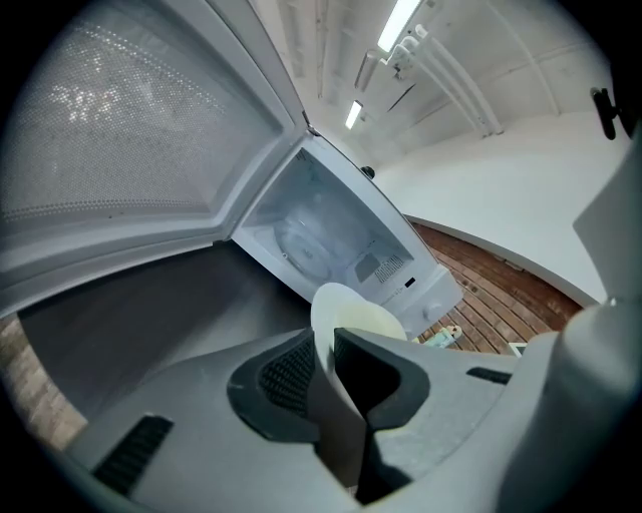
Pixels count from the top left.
At what distance from the camera does pixel (379, 325) appear? Answer in a sentence.
Answer:
The image puts pixel (379, 325) at a depth of 0.151 metres.
For this image, is pixel (240, 206) less than 0.4 metres away from the camera? Reply YES or NO.
Answer:
YES
Depth to pixel (317, 235), please. Answer in a sentence.
Answer:
The distance from the camera to pixel (317, 235) is 0.523 metres.
